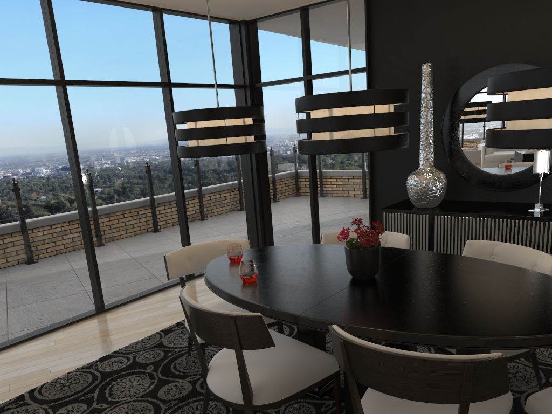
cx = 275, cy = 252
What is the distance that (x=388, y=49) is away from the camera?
14.9 feet

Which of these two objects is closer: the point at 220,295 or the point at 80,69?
the point at 220,295

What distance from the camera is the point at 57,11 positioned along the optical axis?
3862 mm

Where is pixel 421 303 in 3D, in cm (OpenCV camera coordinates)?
(63, 22, 206)

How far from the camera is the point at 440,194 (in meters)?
4.13

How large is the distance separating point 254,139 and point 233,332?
13.1ft

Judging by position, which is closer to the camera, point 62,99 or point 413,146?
point 62,99

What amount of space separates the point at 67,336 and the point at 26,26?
2.47 m

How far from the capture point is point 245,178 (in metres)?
5.78

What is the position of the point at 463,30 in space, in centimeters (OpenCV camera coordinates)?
(161, -191, 409)

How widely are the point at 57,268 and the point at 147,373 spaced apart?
152cm

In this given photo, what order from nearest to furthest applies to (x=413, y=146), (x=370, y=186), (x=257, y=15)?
(x=413, y=146)
(x=370, y=186)
(x=257, y=15)

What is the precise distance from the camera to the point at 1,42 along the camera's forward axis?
11.7ft

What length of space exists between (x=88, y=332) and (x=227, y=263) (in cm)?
179

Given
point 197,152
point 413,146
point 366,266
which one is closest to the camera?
point 366,266

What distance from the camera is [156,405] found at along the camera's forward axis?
2.81 metres

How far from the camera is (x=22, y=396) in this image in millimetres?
3031

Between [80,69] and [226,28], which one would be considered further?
[226,28]

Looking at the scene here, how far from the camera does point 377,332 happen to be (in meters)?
1.84

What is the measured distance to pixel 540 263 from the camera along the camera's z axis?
251 cm

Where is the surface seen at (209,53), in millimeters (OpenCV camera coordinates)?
(-718, -2152, 5134)

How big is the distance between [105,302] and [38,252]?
0.80 metres

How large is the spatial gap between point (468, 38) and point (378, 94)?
2.65m
